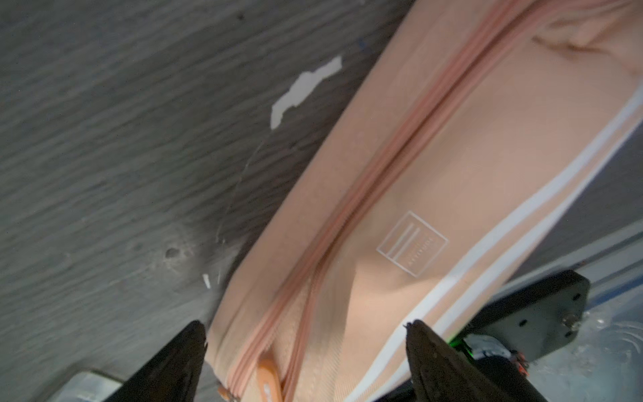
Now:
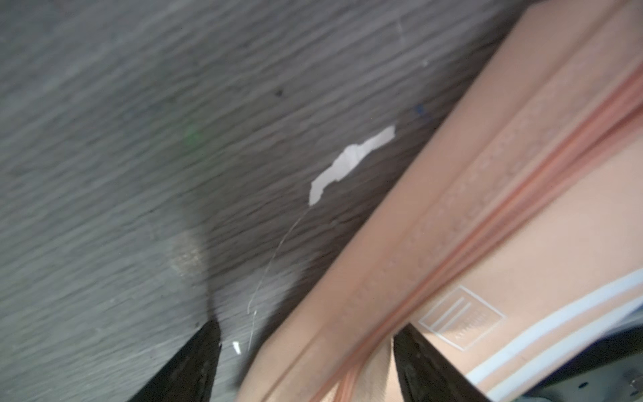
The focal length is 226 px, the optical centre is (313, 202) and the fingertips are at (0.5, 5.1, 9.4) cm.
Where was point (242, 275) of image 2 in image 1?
[210, 199]
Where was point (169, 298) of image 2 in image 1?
[139, 222]
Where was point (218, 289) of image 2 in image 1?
[187, 213]
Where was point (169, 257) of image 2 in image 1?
[141, 175]
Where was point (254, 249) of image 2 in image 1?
[221, 172]
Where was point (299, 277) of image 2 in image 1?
[264, 204]
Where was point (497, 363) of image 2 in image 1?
[445, 288]
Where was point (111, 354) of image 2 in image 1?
[79, 284]
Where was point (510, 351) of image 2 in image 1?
[455, 275]
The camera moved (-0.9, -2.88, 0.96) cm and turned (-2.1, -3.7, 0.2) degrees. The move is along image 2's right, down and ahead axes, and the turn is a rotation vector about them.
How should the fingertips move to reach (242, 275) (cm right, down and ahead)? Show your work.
Same point in image 1: (210, 199)
Lens distortion: small
With the camera's turn undone = (210, 199) rotated by (2.1, 3.7, -0.2) degrees = (227, 191)
Parallax in y = 191 − 275 = -84 px
Pixels from centre = 191 − 202 = -11 px
Depth = (focal length × move down − pixels from centre × move ahead) / parallax = (226 × (-2.88) − (-11) × 0.96) / (-84) = (-650.88 − (-10.56)) / (-84) = -640.32 / (-84) = 7.6 cm
Right of the camera ≈ -2.4 cm
Down from the camera ≈ 2.3 cm
Offset = (right, down, depth) − fingertips = (-2.4, 2.3, 7.6) − (0.5, 5.1, 9.4) = (-2.9, -2.8, -1.8) cm
Would closing now pinch that exact spot? no
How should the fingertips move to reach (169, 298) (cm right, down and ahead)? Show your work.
Same point in image 1: (139, 222)
Lens distortion: small
With the camera's turn undone = (139, 222) rotated by (2.1, 3.7, -0.2) degrees = (162, 214)
Parallax in y = 214 − 298 = -84 px
Pixels from centre = 214 − 202 = 12 px
Depth = (focal length × move down − pixels from centre × move ahead) / parallax = (226 × (-2.88) − 12 × 0.96) / (-84) = (-650.88 − 11.52) / (-84) = -662.4 / (-84) = 7.9 cm
Right of the camera ≈ -5.0 cm
Down from the camera ≈ 3.1 cm
Offset = (right, down, depth) − fingertips = (-5.0, 3.1, 7.9) − (0.5, 5.1, 9.4) = (-5.5, -2.0, -1.5) cm
Would closing now pinch that exact spot? no
